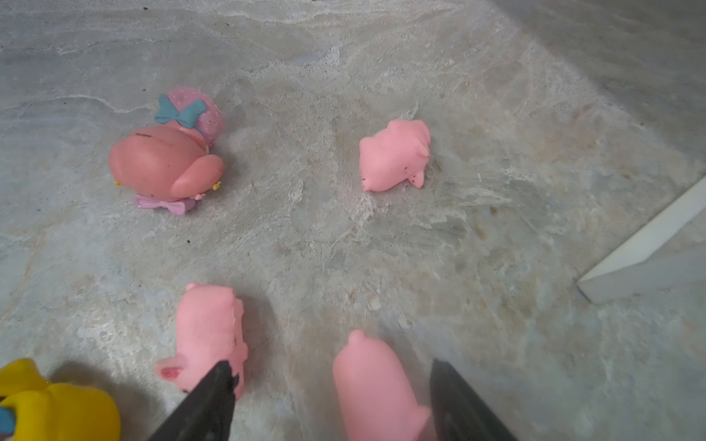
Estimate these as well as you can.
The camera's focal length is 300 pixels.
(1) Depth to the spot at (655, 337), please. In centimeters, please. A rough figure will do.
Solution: Depth: 16 centimeters.
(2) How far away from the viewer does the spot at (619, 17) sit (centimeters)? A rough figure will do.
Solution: 27 centimeters or so.
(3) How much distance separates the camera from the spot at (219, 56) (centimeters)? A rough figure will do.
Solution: The depth is 22 centimeters.
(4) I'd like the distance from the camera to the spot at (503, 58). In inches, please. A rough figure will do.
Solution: Its depth is about 9 inches.
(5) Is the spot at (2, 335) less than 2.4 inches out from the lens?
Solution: No.
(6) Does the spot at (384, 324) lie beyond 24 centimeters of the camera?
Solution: No.
